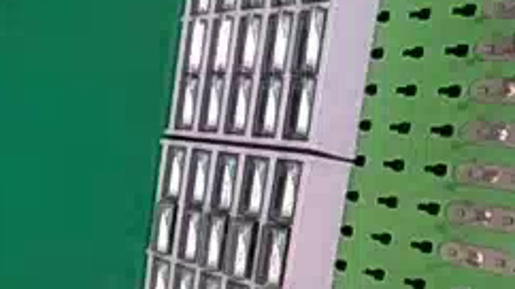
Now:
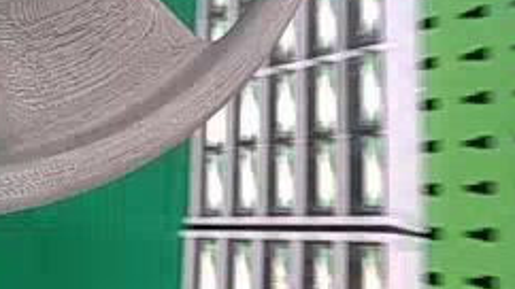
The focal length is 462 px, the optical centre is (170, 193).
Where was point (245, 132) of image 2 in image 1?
[218, 64]
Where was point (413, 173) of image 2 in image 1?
[355, 110]
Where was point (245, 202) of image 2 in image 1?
[209, 121]
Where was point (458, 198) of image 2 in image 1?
[382, 134]
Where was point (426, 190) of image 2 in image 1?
[359, 125]
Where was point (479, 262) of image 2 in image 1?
[388, 186]
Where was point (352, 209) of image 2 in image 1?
[285, 134]
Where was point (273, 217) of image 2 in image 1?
[228, 135]
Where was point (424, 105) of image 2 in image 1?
[373, 53]
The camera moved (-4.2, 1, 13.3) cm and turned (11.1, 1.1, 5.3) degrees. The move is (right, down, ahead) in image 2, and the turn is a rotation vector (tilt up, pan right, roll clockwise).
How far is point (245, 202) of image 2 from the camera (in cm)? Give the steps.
In image 1: (209, 121)
Lens distortion: small
With the camera's turn undone = (209, 121) rotated by (-11.1, -1.1, -5.3) degrees = (197, 208)
Disparity in x = 197 - 245 = -48 px
Pixels from centre = 197 - 170 = 27 px
Depth = (focal length · move right - pixels from centre · move ahead) / disparity = (462 · (-4.2) - 27 · 13.3) / (-48) = (-1940.4 - 359.1) / (-48) = -2299.5 / (-48) = 47.9 cm
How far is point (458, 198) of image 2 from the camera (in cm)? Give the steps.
In image 1: (382, 134)
Lens distortion: small
With the camera's turn undone = (382, 134) rotated by (-11.1, -1.1, -5.3) degrees = (367, 205)
Disparity in x = 367 - 458 = -91 px
Pixels from centre = 367 - 170 = 197 px
Depth = (focal length · move right - pixels from centre · move ahead) / disparity = (462 · (-4.2) - 197 · 13.3) / (-91) = (-1940.4 - 2620.1) / (-91) = -4560.5 / (-91) = 50.1 cm
